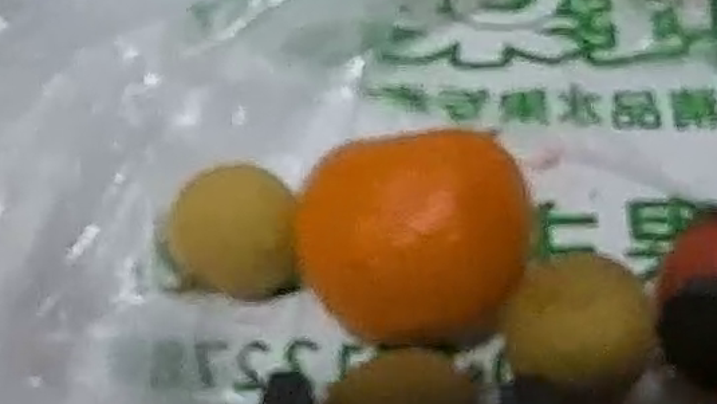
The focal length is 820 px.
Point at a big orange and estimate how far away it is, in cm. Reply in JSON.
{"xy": [409, 230], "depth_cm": 12.2}
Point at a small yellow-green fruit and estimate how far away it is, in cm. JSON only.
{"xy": [231, 223], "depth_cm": 14.7}
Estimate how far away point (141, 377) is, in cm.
14.8
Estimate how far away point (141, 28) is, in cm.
16.9
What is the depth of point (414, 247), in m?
0.122
